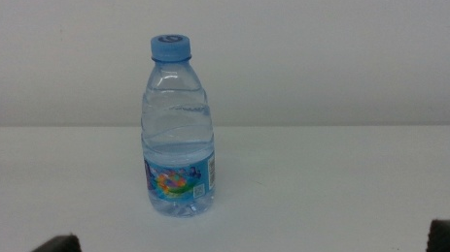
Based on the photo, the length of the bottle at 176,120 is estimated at 16 centimeters.
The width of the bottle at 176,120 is 6 centimeters.
